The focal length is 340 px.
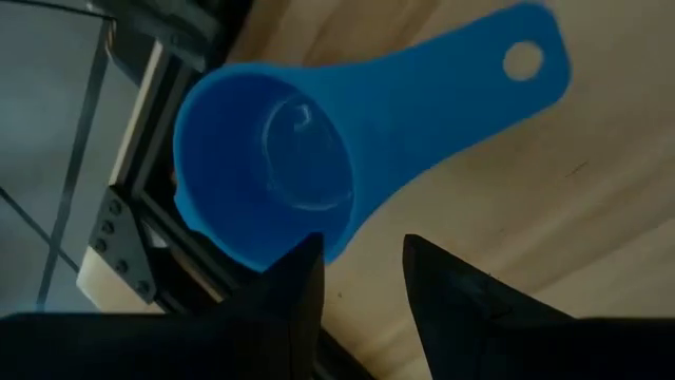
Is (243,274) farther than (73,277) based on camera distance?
No

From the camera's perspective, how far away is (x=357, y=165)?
10.0cm

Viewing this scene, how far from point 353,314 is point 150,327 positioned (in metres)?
0.16

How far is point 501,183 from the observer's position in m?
0.13

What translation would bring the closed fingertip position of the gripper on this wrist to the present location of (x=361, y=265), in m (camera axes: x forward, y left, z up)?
(0.064, -0.001, -0.018)

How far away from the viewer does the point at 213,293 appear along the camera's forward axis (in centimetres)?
22.6

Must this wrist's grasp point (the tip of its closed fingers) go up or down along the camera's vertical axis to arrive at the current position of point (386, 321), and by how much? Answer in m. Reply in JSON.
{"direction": "down", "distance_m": 0.049}

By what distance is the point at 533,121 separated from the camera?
4.83 inches

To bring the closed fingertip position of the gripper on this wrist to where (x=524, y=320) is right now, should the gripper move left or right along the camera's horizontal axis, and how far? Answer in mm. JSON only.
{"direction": "right", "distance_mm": 22}

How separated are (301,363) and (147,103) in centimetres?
16.0

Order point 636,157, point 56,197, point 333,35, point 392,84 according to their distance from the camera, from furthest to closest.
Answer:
point 56,197, point 333,35, point 636,157, point 392,84

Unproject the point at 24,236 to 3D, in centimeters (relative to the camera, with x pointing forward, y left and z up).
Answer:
(221.5, 206.6, -28.5)

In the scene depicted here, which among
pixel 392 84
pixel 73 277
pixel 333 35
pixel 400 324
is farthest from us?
pixel 73 277

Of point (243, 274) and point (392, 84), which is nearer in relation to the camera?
point (392, 84)

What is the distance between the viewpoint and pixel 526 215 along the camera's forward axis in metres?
0.14

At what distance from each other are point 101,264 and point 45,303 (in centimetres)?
301.6

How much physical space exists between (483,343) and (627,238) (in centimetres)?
10.1

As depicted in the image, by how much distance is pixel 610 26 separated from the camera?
0.10 m

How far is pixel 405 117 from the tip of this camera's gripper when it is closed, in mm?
43

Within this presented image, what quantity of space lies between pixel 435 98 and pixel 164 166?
16.3cm

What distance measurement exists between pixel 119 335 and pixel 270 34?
14.3 cm

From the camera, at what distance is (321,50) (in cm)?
14.3

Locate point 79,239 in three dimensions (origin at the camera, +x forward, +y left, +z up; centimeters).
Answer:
(197.0, 151.8, -26.6)

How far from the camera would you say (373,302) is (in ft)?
0.59

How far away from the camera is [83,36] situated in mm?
1377

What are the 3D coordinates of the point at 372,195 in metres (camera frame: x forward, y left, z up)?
(0.102, -0.010, -0.001)
